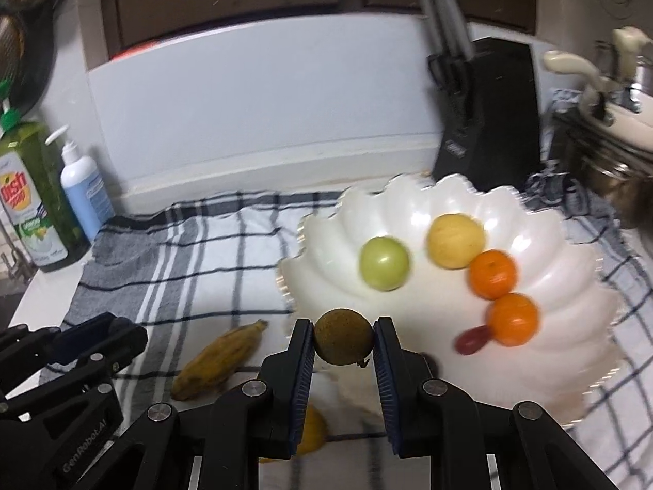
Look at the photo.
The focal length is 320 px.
Question: In standard pixel coordinates, does the black knife block at <491, 146> have a smaller x-coordinate than the green fruit at <385, 258>?
Answer: no

Question: Someone sees this photo directly on a screen. Which half, right or left, should they look at to find the black knife block at <491, 146>?
Answer: right

